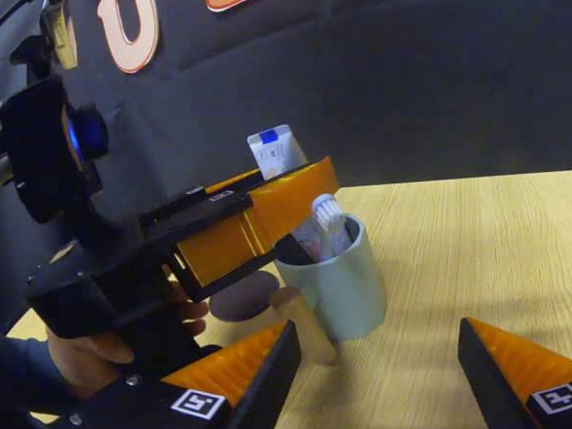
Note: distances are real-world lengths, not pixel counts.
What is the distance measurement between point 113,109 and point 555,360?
36.73 inches

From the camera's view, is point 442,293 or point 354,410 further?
point 442,293

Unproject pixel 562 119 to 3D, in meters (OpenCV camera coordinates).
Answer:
(0.336, -0.134, 0.255)

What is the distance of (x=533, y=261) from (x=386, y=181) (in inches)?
11.25

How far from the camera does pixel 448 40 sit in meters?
0.274

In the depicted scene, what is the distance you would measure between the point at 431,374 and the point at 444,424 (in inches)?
1.78

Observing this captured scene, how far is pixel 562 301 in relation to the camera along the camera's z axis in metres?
0.155

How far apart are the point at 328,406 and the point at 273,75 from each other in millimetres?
458

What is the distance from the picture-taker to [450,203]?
348 mm

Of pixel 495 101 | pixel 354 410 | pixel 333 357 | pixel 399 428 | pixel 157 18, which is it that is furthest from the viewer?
pixel 157 18

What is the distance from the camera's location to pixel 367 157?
449 millimetres

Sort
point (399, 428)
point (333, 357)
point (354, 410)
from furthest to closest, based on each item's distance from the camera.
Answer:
point (333, 357) → point (354, 410) → point (399, 428)

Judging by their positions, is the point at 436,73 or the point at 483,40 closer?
the point at 483,40

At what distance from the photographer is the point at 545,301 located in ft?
0.542

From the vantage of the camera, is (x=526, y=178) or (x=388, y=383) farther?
(x=526, y=178)

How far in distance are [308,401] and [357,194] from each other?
1.162 feet

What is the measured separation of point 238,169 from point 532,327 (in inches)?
21.94

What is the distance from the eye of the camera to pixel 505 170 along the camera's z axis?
1.138ft

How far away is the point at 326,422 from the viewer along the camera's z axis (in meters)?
0.160

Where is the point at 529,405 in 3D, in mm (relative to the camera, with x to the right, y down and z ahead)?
(66, 70, 55)

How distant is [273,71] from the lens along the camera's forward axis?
420mm

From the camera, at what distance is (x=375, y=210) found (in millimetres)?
403

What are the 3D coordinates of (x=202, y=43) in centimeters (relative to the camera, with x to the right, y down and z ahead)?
(-16.3, -31.4, 43.9)
